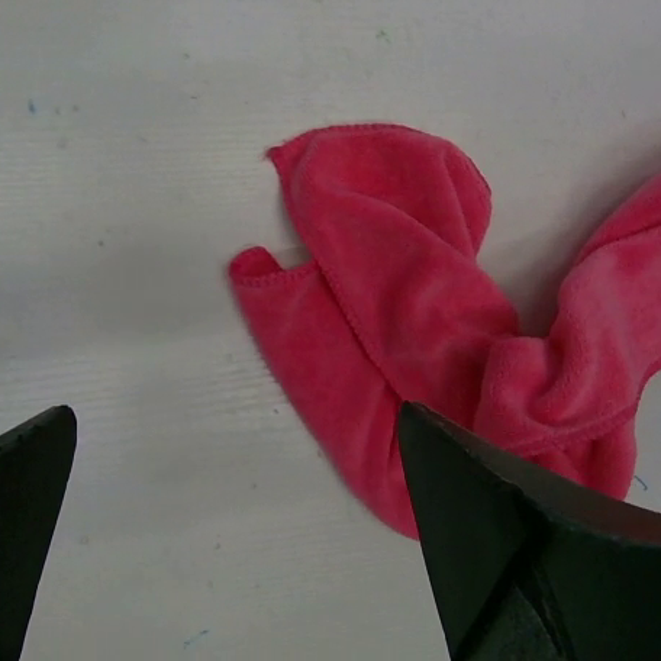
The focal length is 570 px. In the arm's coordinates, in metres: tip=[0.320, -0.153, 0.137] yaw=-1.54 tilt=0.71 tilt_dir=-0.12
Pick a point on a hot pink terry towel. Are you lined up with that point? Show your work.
Hot pink terry towel: pixel (393, 316)
Spot straight below the gripper: (215, 335)
Error right in the picture: about 0.080 m
Error up in the picture: about 0.011 m
Picture right, in the arm's axes = (cos(yaw), sin(yaw)) = (cos(-1.54), sin(-1.54)) = (0.031, -1.000)
Picture up, in the arm's axes = (-sin(yaw), cos(yaw)) = (1.000, 0.031)
Move = error right * picture right + error up * picture up = 0.080 * (0.031, -1.000) + 0.011 * (1.000, 0.031) = (0.013, -0.080) m
Goal = tip + move = (0.320, -0.153) + (0.013, -0.080) = (0.333, -0.233) m
Length of the move = sqrt(0.013^2 + (-0.080)^2) = 0.081 m
Lined up (within 0.02 m)? 0.081 >= 0.02, so no
